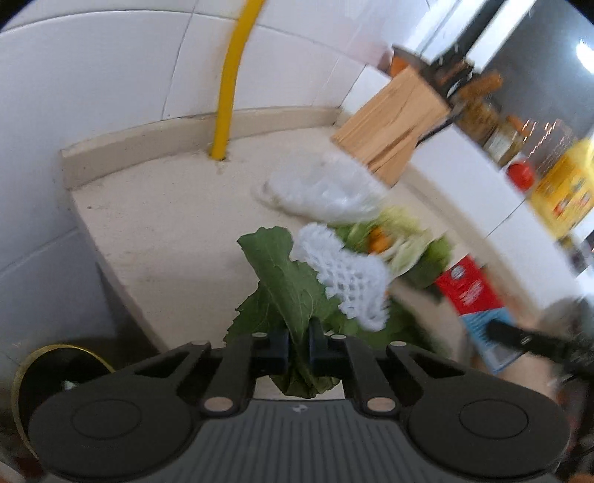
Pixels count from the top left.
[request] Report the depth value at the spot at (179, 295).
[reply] 0.209 m
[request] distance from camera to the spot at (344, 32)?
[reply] 0.362 m
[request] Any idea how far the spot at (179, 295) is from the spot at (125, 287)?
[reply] 0.047 m
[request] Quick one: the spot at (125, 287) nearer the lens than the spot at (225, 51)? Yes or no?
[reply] yes
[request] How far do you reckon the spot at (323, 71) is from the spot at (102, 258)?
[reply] 0.468 m
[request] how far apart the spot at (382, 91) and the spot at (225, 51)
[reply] 0.306 m
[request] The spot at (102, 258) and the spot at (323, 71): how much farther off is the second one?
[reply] 0.231 m
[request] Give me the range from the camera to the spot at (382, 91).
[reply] 0.429 m
